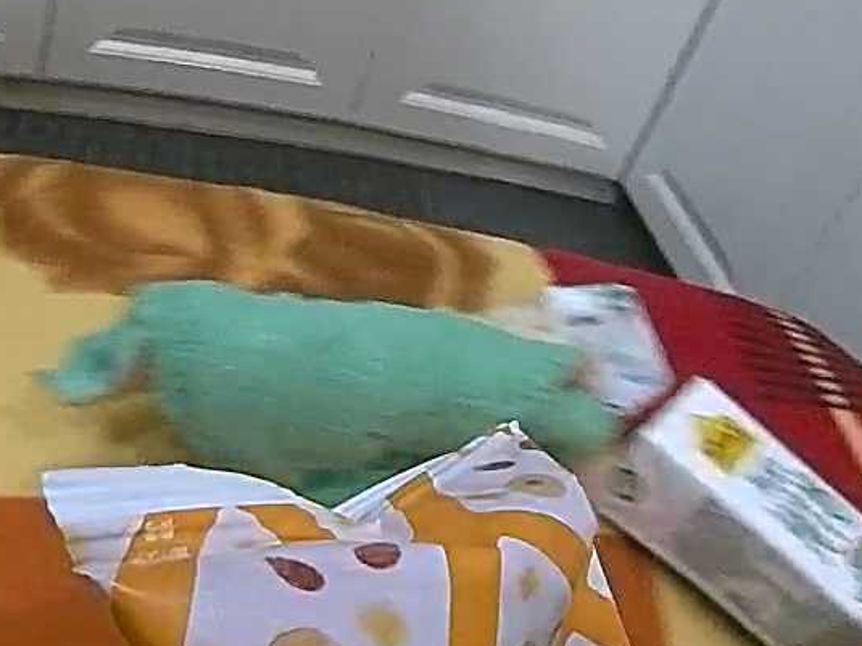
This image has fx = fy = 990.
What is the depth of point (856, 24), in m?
1.056
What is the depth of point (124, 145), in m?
1.292
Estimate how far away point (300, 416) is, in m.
0.234
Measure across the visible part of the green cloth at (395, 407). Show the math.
Physical span ≈ 14.7 cm
Edge pixels: (60, 367), (616, 435)
Apparent span = √((616 - 60)² + (435 - 367)²) = 560 px
